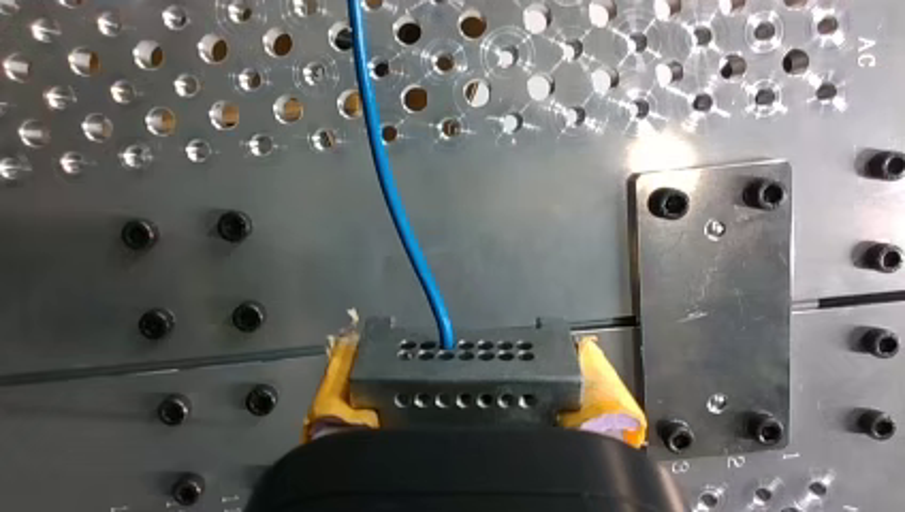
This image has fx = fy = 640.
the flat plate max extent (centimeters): 10.0
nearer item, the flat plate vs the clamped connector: clamped connector
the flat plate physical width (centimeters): 5.1
